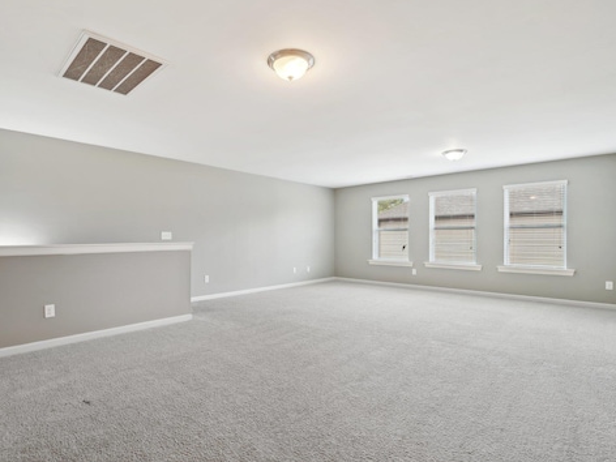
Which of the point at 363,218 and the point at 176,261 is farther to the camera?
the point at 363,218

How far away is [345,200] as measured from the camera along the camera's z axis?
8972mm

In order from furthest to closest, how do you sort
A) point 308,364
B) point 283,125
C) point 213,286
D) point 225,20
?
point 213,286 > point 283,125 > point 308,364 > point 225,20

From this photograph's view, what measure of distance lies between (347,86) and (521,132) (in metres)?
2.68

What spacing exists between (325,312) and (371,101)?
3.04m

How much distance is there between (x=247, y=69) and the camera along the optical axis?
110 inches

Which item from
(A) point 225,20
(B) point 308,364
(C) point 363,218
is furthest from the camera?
(C) point 363,218

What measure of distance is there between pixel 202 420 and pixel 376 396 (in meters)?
1.19

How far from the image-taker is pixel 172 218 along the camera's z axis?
230 inches

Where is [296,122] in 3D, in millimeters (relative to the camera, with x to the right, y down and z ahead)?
(-139, -1244, 4031)

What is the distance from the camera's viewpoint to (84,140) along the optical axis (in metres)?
4.70

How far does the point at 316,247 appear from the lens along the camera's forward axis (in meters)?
8.67

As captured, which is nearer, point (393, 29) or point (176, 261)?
point (393, 29)

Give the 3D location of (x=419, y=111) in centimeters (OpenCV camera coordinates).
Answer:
(115, -124, 374)

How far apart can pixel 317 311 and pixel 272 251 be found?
8.55 feet

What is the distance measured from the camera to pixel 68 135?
4.46 metres

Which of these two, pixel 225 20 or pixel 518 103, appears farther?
pixel 518 103

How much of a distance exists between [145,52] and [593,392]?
4.10 m

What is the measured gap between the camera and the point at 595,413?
2277 millimetres

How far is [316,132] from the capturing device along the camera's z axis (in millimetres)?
4429

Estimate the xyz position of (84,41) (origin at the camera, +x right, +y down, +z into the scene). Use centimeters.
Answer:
(-154, -130, 236)

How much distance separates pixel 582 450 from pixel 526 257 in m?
5.21

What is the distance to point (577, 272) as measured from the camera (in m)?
5.87
